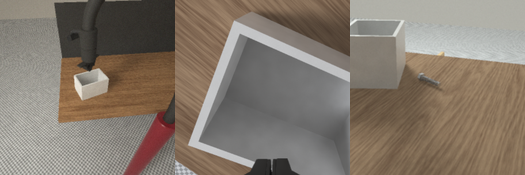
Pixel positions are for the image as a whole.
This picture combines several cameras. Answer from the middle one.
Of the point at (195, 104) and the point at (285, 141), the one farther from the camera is the point at (195, 104).
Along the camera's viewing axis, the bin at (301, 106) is 0.270 m out.
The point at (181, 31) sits 0.257 m from the camera.
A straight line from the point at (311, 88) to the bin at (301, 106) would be 0.023 m long.
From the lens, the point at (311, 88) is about 0.262 m away.
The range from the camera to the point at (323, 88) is 0.261 m.
